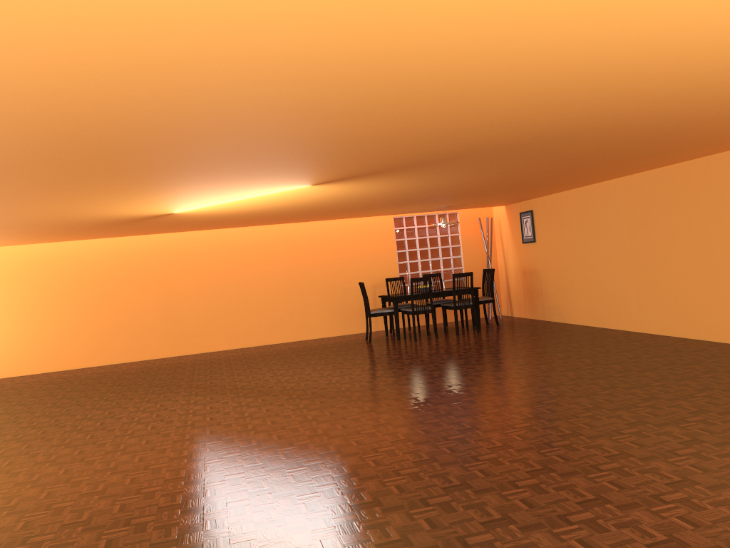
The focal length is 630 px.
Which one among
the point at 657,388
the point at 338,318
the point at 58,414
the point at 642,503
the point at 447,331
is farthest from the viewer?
the point at 338,318

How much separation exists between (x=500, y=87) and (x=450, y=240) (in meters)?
7.40

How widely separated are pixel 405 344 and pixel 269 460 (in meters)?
4.36

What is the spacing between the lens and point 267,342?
30.4ft

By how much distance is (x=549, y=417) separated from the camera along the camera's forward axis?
12.7 ft

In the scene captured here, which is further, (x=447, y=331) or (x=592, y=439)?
(x=447, y=331)

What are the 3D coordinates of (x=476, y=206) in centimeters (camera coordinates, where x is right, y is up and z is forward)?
(163, 99, 925)

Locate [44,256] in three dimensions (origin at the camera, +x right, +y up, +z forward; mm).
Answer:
(-4333, 236, 8548)

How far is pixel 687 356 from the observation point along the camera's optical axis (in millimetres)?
5336

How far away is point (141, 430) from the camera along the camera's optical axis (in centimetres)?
459

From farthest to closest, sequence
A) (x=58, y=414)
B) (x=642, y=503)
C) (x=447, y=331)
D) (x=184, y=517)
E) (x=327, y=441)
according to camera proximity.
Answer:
(x=447, y=331) → (x=58, y=414) → (x=327, y=441) → (x=184, y=517) → (x=642, y=503)

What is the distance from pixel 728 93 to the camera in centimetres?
317

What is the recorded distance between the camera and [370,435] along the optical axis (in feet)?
12.7

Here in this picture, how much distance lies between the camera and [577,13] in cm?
185

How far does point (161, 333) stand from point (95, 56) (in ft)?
24.7

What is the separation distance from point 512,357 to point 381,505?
12.0ft

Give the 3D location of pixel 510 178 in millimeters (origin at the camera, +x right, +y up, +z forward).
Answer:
(1376, 905, 5968)

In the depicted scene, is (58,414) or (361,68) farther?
(58,414)

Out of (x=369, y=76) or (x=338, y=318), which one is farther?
(x=338, y=318)

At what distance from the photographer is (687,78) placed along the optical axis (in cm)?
276

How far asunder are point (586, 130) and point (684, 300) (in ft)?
10.6

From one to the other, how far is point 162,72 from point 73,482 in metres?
2.53

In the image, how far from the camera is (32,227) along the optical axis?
621 cm
